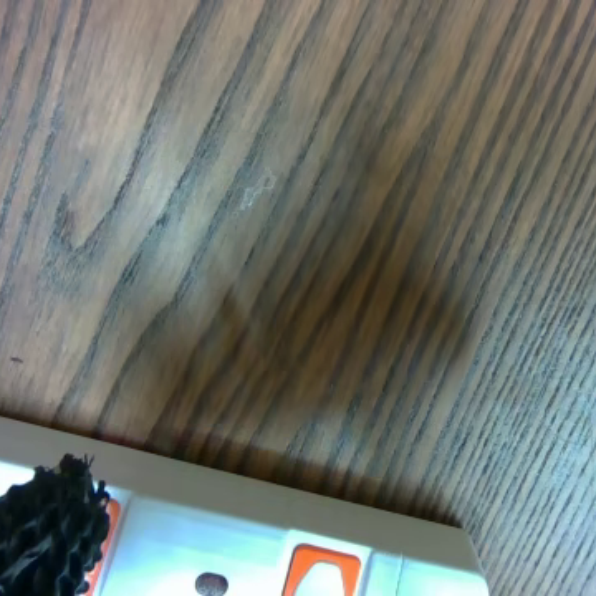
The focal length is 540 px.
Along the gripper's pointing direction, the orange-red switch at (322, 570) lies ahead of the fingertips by 1.1 centimeters.
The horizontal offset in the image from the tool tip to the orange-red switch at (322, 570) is 1.2 centimeters left.
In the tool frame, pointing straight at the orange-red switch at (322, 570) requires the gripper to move down.
